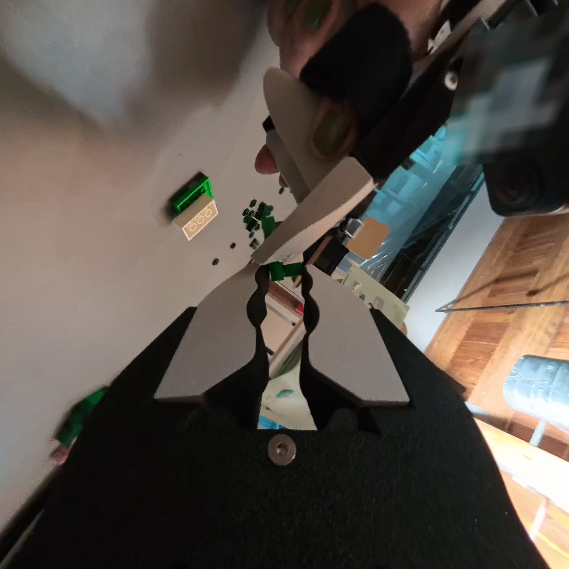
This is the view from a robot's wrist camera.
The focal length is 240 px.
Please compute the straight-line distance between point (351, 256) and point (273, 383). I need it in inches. 162
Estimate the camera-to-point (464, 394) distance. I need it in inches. 127
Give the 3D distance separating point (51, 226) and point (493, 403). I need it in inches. 143
